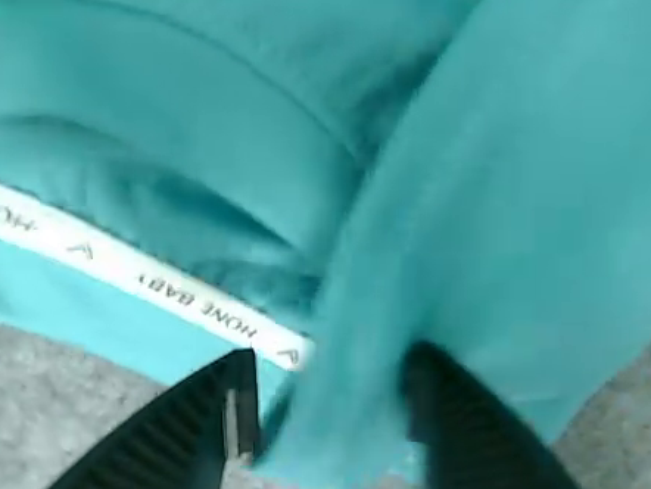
Give me the range from the camera to the white collar tape at (109, 261). Roughly is fine. Tell me briefly. Answer: 5in or so.
Give me the range from the camera to the surface at (277, 257). Roughly is fine. Tell me briefly. Answer: 5in or so.
Give me the range from the camera to the surface at (192, 217). Roughly is fine. Tell me briefly. Answer: 5in or so.
Give me the range from the camera to the surface at (598, 145). Roughly is fine. Tell me briefly. Answer: 5in or so.
